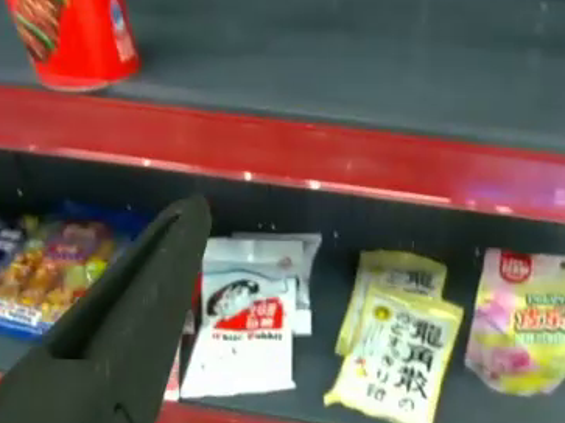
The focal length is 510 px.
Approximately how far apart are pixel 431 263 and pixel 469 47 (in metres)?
0.428

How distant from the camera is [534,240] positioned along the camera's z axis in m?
0.721

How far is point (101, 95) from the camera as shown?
35.1 cm

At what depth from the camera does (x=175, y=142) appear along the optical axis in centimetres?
34.5

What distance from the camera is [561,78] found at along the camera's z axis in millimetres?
355

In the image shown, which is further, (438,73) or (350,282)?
(350,282)

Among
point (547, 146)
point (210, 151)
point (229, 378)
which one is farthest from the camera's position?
point (229, 378)

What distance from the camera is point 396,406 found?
594 mm

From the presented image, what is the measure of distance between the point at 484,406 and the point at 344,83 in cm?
46.7

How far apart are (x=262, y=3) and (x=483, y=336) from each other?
438 mm

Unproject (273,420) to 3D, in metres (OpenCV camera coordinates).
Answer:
(-0.008, 0.254, 0.618)

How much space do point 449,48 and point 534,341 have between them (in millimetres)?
358

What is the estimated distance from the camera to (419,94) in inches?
13.45

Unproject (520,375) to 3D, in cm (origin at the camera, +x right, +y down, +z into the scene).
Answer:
(29.5, 20.5, 58.9)

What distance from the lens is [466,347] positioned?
0.672 meters

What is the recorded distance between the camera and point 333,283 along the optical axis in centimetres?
76.8

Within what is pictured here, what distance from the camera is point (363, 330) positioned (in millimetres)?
671

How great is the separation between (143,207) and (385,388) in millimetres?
489

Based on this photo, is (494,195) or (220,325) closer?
(494,195)

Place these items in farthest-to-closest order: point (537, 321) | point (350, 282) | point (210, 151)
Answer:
point (350, 282), point (537, 321), point (210, 151)

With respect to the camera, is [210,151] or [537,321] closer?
[210,151]

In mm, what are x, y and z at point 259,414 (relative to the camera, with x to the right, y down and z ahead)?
(-25, 246, 622)

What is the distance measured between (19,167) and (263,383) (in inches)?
21.35
